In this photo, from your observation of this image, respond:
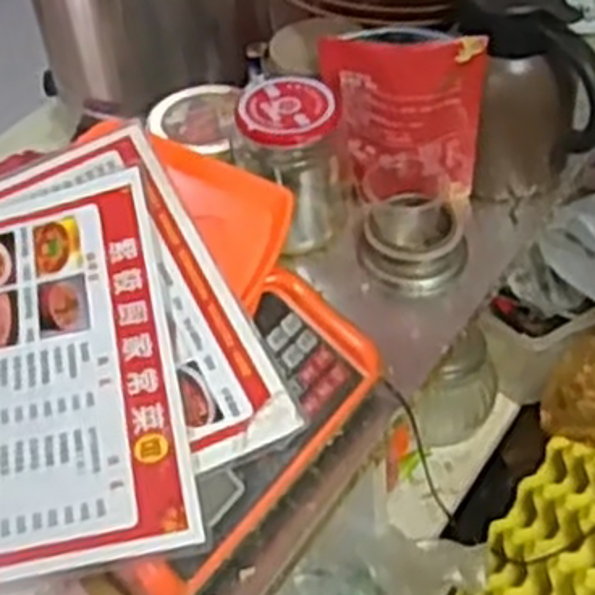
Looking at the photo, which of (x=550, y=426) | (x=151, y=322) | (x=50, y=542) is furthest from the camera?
(x=550, y=426)

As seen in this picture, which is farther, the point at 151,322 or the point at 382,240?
the point at 382,240

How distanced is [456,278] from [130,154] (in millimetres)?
288

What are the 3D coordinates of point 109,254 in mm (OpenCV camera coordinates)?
(-127, -29, 755)

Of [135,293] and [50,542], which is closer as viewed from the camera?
[50,542]

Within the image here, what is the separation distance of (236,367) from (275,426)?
0.156 feet

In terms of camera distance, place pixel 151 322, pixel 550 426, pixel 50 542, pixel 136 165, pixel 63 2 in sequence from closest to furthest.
pixel 50 542, pixel 151 322, pixel 136 165, pixel 550 426, pixel 63 2

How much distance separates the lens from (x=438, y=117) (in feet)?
2.969

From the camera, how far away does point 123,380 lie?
686 mm

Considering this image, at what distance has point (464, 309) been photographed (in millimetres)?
894

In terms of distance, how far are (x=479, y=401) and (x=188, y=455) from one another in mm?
528

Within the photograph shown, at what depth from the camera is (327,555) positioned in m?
0.893

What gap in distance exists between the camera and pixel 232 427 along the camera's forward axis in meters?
0.657

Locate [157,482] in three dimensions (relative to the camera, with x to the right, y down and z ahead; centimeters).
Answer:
(-7.7, 10.1, 63.3)

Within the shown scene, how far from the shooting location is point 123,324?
0.718 metres

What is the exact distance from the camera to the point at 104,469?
0.642 m

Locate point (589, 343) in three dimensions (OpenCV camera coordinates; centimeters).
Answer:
(29.1, 4.5, 112.5)

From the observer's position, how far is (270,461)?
74.8cm

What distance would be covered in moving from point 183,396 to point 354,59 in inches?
13.38

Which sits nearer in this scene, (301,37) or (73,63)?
(301,37)

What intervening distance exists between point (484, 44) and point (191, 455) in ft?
1.374

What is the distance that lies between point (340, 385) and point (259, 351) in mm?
120

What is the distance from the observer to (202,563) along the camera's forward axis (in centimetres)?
70.2
